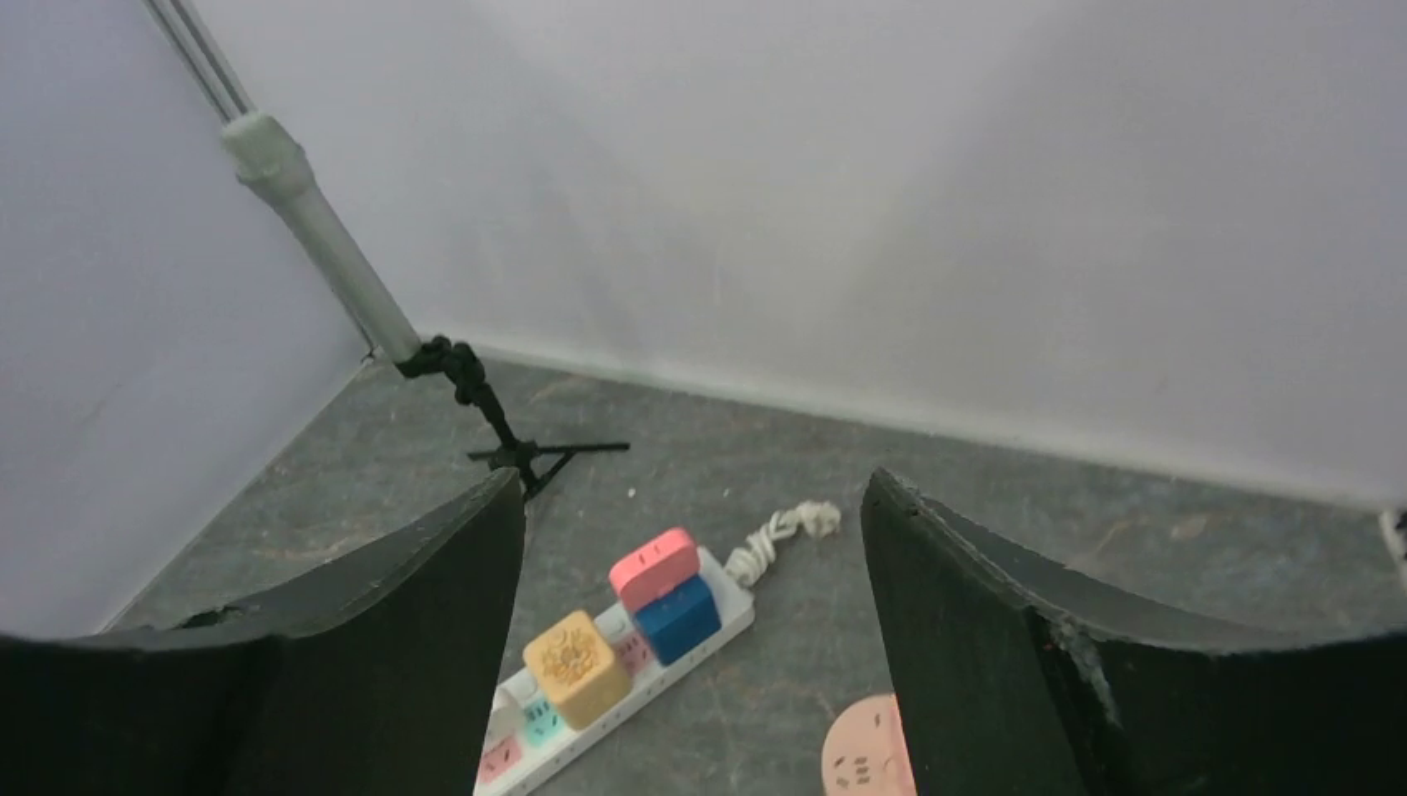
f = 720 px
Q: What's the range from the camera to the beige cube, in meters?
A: 0.521 m.
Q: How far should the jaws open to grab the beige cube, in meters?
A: 0.054 m.
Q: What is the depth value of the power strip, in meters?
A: 0.532 m.
